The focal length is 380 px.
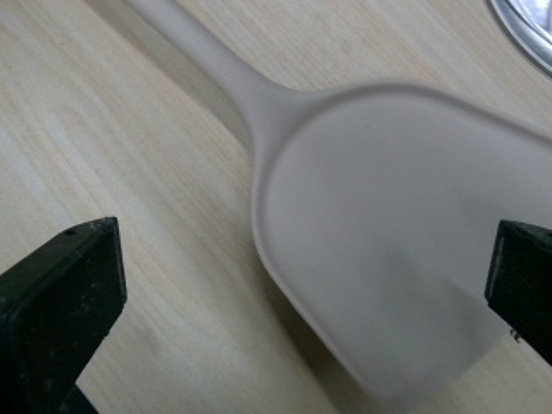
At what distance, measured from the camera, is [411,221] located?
0.151 m

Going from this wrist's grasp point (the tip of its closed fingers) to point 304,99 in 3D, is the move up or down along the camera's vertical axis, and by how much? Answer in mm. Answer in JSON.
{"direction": "up", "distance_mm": 51}

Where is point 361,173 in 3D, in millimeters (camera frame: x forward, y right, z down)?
(152, 35, -14)

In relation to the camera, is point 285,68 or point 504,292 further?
point 285,68

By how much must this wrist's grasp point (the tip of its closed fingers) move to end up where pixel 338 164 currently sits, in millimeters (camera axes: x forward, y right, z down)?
(40, 18, -24)

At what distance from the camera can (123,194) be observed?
153mm

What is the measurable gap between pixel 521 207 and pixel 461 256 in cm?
3.1

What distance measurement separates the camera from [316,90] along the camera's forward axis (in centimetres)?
15.4

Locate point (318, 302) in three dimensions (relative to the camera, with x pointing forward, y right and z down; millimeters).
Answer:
(149, 17, 38)

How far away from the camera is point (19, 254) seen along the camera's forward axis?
0.152 meters

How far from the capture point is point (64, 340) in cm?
6.8

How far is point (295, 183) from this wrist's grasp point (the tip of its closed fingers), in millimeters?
43

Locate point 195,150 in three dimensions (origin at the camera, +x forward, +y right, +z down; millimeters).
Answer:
(153, -33, -23)

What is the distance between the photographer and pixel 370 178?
152 millimetres

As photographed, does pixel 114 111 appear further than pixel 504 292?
Yes

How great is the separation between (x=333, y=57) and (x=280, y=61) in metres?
0.022

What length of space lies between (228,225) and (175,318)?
4.3 centimetres

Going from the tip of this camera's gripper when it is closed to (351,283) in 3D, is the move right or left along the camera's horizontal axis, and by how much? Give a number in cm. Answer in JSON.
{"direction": "right", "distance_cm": 2.2}

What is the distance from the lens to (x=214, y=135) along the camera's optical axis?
154 millimetres

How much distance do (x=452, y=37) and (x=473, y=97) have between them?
0.087 feet

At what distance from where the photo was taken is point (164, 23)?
15.7 centimetres

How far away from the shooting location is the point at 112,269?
0.086 meters

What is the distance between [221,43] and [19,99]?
89 millimetres

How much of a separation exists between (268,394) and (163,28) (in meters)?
0.156

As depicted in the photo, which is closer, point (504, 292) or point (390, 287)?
point (504, 292)
